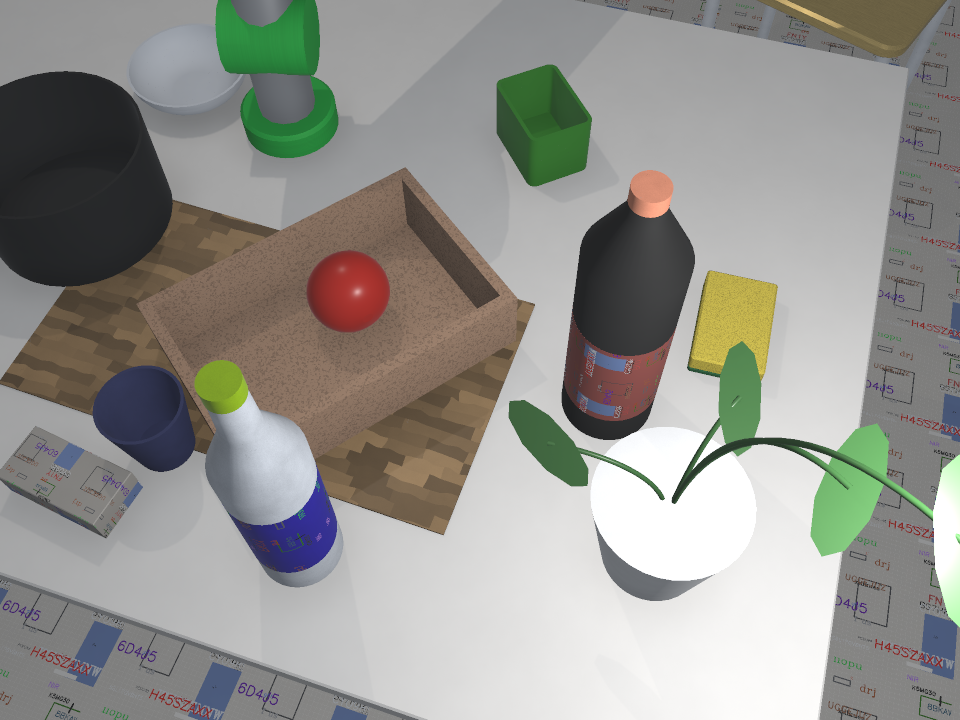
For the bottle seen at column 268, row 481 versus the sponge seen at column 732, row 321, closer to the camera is the bottle.
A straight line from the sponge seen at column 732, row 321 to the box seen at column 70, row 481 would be 641 mm long.
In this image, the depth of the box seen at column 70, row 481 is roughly 856 mm.
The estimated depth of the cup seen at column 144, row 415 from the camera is 901 mm.
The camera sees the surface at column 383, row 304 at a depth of 933 mm.
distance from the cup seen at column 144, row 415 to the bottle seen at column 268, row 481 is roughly 288 mm
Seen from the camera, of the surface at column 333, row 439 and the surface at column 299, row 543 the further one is the surface at column 333, row 439.
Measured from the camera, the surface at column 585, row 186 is 1070 mm away.
